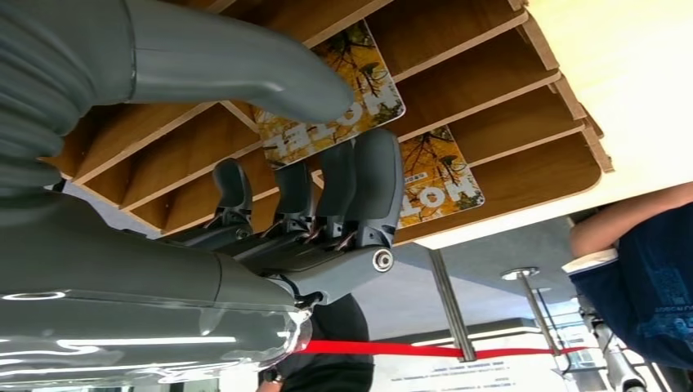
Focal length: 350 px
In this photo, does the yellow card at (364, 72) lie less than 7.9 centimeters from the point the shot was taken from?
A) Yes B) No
B)
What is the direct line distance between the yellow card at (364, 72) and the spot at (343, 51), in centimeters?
1.3 centimeters
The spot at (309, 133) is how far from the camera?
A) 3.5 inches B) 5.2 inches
B)
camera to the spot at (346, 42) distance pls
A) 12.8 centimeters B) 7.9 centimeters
A)
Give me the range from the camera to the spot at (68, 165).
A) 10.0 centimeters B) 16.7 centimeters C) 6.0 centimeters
B)
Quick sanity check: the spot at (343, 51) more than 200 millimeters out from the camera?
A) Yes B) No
B)
